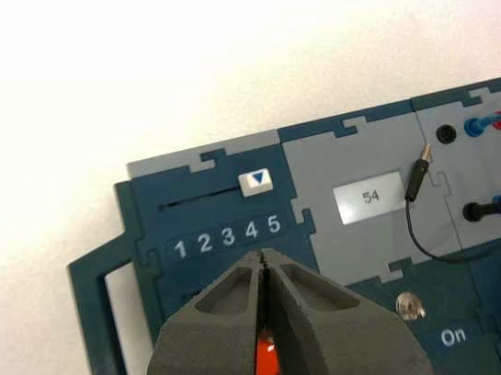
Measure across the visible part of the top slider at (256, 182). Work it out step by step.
True size: about 1.9 cm
Edge pixels: (240, 187), (270, 178)
Size in pixels = sqrt((270 - 240)^2 + (187 - 178)^2) = 31 px
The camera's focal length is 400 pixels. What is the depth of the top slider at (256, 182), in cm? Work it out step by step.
Depth = focal length * true size / size in pixels = 400 * 1.9 / 31 = 24.5 cm
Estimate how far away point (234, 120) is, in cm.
35.0
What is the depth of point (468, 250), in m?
0.263
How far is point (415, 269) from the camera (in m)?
0.257
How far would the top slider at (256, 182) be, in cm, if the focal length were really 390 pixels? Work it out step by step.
Depth = focal length * true size / size in pixels = 390 * 1.9 / 31 = 23.9 cm
